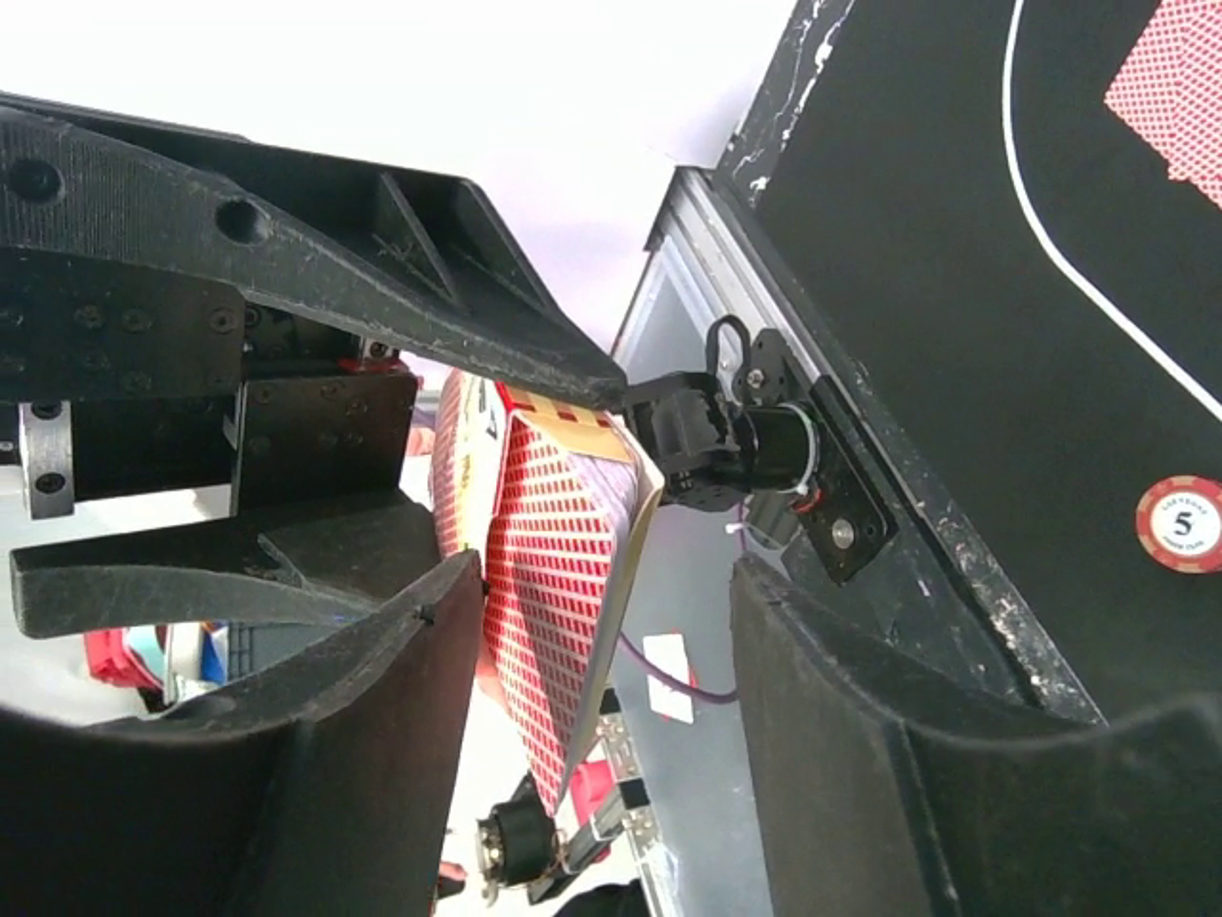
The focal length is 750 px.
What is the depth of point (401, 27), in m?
0.539
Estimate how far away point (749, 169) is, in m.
0.608
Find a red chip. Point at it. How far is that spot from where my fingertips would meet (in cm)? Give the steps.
Where the fingertips would meet: pixel (604, 565), depth ≈ 14.9 cm
Red chip: pixel (1180, 507), depth ≈ 30.9 cm
Forward = object depth - fingertip depth = 30.9 - 14.9 = 16.0 cm
Right of the fingertips ≈ 23.9 cm
Down from the fingertips ≈ -0.3 cm
Total distance = √(forward² + right² + down²) = √(16.0² + 23.9² + (-0.3)²) = 28.8 cm
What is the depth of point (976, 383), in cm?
41.6
